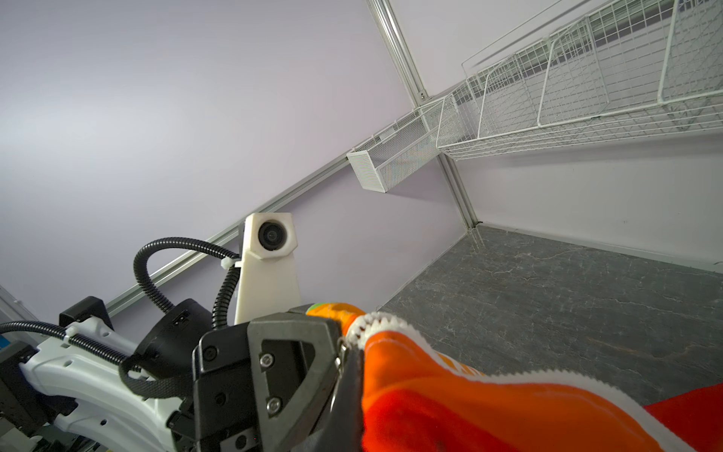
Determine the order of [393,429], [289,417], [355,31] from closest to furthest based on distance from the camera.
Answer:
[393,429]
[289,417]
[355,31]

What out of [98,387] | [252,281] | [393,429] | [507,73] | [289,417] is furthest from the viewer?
[507,73]

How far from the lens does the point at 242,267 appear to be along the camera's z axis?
183 millimetres

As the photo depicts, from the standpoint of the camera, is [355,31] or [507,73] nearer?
[507,73]

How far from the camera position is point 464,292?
604 millimetres

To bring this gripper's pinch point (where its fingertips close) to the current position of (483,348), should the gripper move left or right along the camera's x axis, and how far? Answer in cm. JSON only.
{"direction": "right", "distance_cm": 21.7}

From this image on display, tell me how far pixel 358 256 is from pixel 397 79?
0.493 m

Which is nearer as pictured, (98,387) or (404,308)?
(98,387)

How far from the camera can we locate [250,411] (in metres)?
0.143

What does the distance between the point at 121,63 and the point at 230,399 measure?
675 mm

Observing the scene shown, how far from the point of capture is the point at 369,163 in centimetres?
56.8

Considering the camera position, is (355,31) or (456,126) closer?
(456,126)

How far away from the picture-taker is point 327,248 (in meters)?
0.712

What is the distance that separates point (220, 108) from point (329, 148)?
261 millimetres

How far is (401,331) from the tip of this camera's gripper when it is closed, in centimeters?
1.9

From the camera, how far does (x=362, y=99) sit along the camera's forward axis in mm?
697

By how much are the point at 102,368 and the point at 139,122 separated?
1.653 ft

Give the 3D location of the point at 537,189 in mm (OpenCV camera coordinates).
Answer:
(410, -64, 605)

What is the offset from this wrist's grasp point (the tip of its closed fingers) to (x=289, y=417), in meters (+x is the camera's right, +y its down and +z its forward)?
(-0.036, 0.040, 0.029)

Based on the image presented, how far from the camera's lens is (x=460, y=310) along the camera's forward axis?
56.3 centimetres

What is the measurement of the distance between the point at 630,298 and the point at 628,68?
0.329 metres

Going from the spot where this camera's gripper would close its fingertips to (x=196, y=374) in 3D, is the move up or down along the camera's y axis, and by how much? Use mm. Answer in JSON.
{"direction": "down", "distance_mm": 32}

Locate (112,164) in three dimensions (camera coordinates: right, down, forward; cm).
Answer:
(-51.8, -10.2, 51.9)

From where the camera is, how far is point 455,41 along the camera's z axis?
571 millimetres

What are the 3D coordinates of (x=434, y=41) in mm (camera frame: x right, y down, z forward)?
(169, -404, 621)

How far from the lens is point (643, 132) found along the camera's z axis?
0.289 metres

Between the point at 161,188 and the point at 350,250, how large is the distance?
46.6 centimetres
